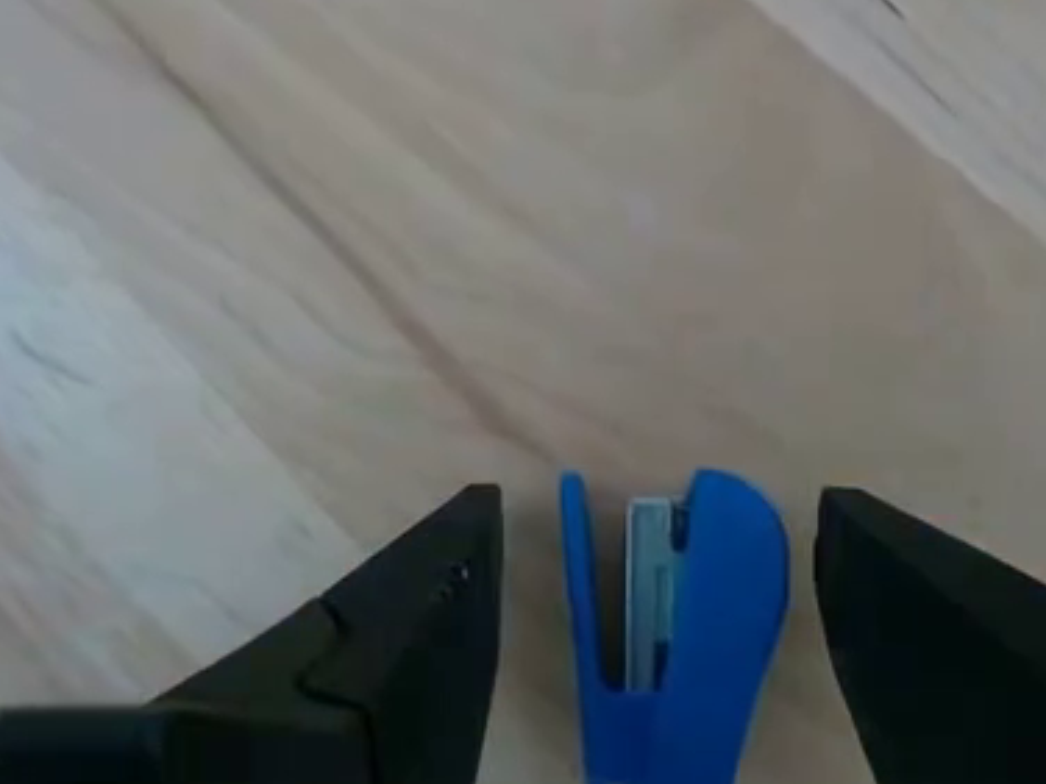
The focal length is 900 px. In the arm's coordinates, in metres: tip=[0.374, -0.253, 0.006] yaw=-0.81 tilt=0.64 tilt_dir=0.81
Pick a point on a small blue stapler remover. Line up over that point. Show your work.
Small blue stapler remover: pixel (660, 640)
Where the gripper would land: (653, 514)
Offset right in the image ~ 0.000 m
Offset up in the image ~ -0.015 m
Image right, in the arm's axes = (cos(yaw), sin(yaw)) = (cos(-0.81), sin(-0.81)) = (0.689, -0.724)
Image up, in the arm's axes = (-sin(yaw), cos(yaw)) = (0.724, 0.689)
Move = offset right * image right + offset up * image up = 0.000 * (0.689, -0.724) + (-0.015) * (0.724, 0.689) = (-0.011, -0.010) m
Goal = tip + move = (0.374, -0.253) + (-0.011, -0.010) = (0.363, -0.263) m
Distance to move = sqrt((-0.011)**2 + (-0.010)**2) = 0.015 m
Lined up before the move (within 0.02 m)? 0.015 < 0.02, so yes
